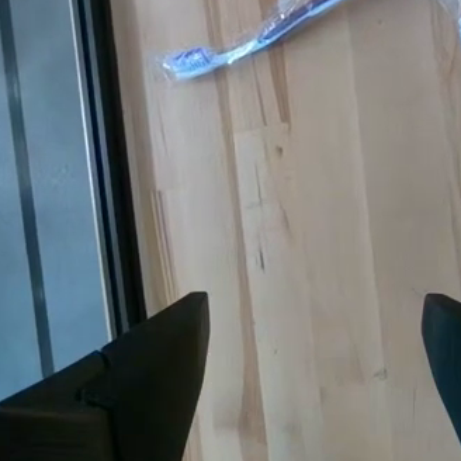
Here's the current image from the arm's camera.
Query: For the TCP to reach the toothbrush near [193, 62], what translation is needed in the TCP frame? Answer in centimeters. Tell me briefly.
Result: Looks like 7.1 cm to the left, 6.5 cm up and 23.3 cm forward.
